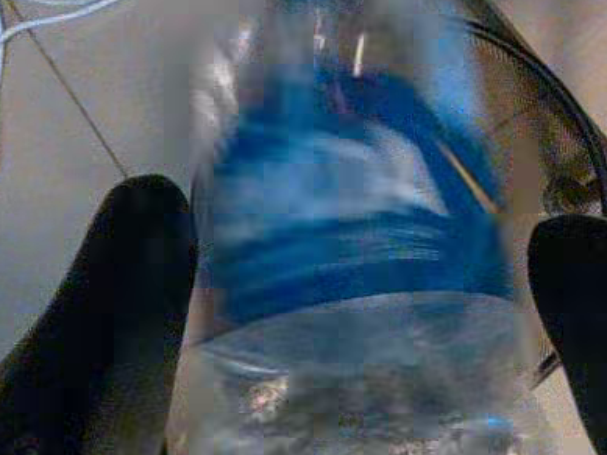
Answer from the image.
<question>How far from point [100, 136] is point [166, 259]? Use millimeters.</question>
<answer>569 mm</answer>
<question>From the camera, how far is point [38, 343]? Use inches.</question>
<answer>2.6 in</answer>
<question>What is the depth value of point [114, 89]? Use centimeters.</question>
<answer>61.9 cm</answer>
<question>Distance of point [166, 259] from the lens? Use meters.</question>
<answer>0.089 m</answer>
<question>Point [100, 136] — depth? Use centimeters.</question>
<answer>62.0 cm</answer>
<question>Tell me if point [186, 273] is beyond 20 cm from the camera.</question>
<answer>no</answer>
